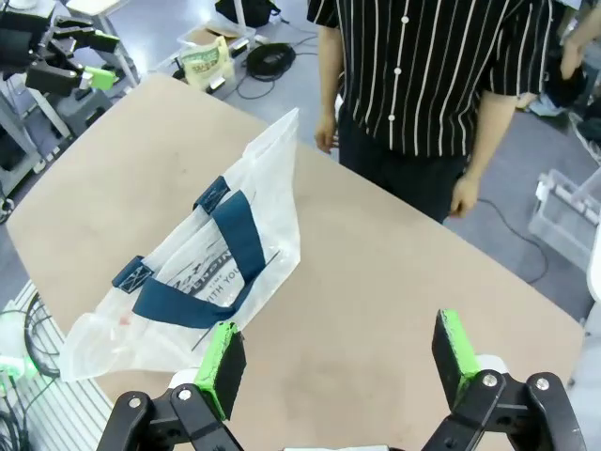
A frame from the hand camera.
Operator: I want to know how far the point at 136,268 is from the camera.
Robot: 11.8 inches
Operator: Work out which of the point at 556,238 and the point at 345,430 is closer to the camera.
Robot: the point at 345,430
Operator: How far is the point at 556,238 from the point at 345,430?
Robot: 61.8 inches
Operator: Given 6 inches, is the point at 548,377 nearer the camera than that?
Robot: yes
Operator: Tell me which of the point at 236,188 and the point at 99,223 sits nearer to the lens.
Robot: the point at 236,188
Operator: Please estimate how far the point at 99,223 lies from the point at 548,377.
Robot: 28.5 inches
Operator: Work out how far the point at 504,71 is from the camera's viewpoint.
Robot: 17.9 inches
